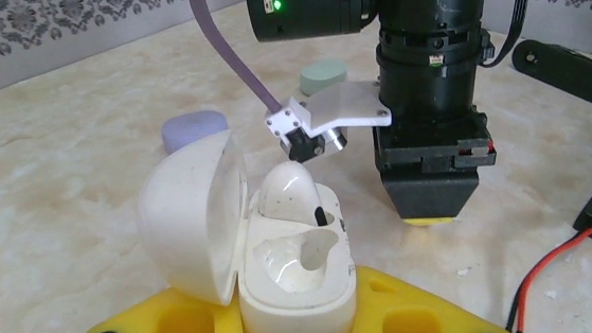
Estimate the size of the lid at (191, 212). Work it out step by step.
Actual span ≈ 2.9 cm
Edge pixels: (186, 293), (196, 141)
Span in pixels = √((196 - 186)² + (293 - 141)²) = 152 px
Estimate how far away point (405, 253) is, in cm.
29.4
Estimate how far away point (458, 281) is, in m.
0.277
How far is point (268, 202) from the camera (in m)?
0.088
